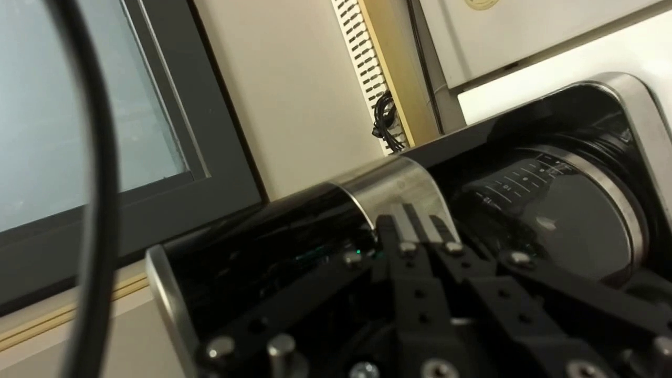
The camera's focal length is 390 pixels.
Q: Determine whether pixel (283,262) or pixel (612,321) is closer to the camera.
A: Should be pixel (612,321).
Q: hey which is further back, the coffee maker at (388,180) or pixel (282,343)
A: The coffee maker at (388,180), it's more distant.
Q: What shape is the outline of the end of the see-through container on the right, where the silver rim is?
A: Round, with a curved rim
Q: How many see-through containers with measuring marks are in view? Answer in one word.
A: One
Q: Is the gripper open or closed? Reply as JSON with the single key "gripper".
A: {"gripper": "closed"}
